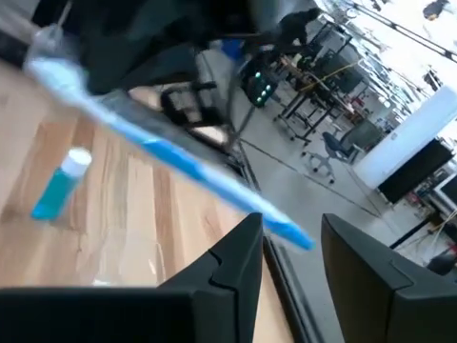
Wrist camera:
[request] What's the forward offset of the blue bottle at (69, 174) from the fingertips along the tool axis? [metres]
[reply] About 0.198 m.
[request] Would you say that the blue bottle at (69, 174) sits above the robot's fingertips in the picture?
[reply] Yes.
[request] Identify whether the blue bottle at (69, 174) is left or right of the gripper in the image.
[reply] Left.
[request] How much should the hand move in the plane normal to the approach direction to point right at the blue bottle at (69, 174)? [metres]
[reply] Left: 0.211 m, down: 0.057 m.
